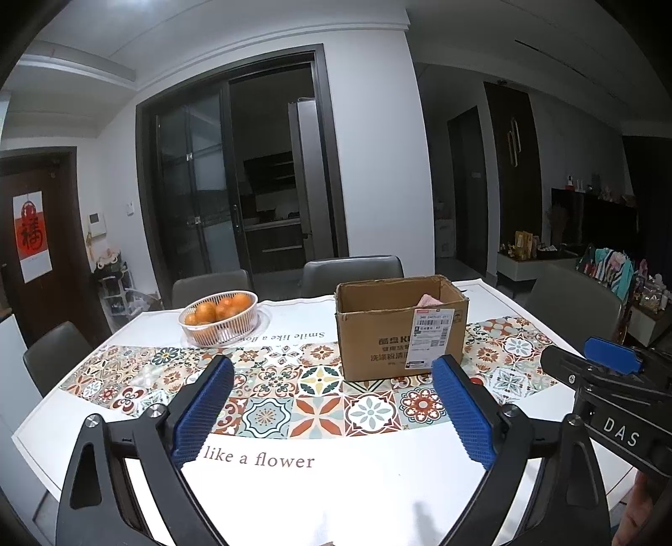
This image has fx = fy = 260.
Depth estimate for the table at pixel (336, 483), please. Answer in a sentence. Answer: The z-distance from the camera to the table at pixel (336, 483) is 27.5 centimeters.
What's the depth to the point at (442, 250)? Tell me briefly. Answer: The depth of the point at (442, 250) is 362.4 centimeters.
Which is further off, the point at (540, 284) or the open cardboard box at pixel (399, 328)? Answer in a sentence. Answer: Comparing the point at (540, 284) with the open cardboard box at pixel (399, 328), the object at greater depth is the point at (540, 284).
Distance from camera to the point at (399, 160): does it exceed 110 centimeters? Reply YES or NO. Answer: YES
